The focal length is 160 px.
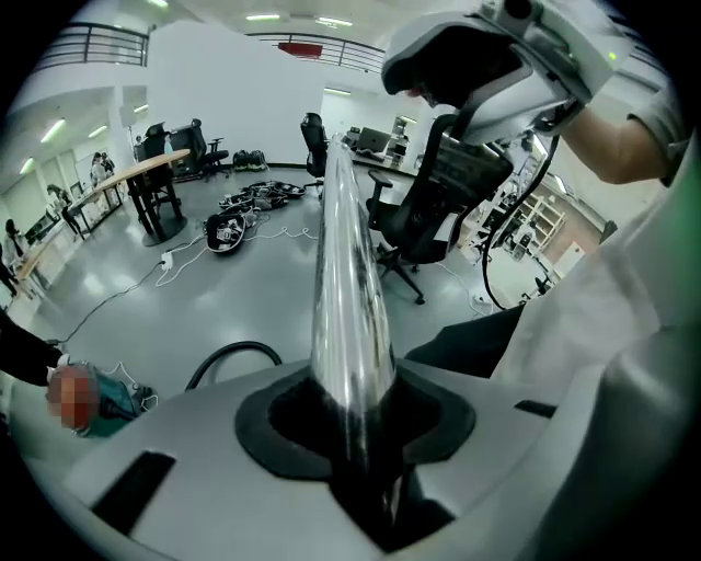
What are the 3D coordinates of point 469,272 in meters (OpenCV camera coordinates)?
(1.416, -0.062, 1.727)

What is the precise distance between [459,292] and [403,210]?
114.7 centimetres

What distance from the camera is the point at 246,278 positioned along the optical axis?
41.66 inches

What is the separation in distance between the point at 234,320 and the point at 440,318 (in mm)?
1414

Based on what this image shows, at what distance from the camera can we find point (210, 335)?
29.26 inches

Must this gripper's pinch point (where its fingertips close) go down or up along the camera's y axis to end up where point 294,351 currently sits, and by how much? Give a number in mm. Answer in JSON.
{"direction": "down", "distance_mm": 339}

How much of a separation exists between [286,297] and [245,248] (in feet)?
2.125

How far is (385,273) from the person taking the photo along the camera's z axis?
120.5 centimetres

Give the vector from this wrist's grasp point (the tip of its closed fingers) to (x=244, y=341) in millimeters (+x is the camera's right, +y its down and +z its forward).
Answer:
(-568, 286, 651)

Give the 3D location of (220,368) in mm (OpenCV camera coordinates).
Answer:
(-656, 463, 649)

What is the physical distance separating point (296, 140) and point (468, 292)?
4131 millimetres

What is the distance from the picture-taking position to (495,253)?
322.5 cm

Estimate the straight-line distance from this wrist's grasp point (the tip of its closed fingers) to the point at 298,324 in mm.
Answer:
897

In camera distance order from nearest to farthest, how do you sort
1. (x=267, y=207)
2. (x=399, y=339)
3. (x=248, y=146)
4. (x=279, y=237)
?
(x=399, y=339) < (x=279, y=237) < (x=267, y=207) < (x=248, y=146)

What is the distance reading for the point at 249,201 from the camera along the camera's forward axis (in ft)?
5.189

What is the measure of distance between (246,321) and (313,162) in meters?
2.068

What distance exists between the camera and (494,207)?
1538 millimetres

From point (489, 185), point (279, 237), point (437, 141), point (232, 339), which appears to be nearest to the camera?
point (437, 141)

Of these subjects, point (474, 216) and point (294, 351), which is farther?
point (474, 216)

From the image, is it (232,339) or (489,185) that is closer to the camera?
(489,185)

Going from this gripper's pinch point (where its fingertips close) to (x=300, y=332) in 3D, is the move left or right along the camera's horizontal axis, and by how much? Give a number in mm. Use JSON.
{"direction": "left", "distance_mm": 290}

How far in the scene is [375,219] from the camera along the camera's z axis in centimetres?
95.0

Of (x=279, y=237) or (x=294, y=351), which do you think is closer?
(x=294, y=351)

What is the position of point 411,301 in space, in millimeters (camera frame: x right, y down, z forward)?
(466, 187, 1218)

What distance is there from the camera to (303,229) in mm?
1592

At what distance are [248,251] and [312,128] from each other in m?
1.644

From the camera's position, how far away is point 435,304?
4.135ft
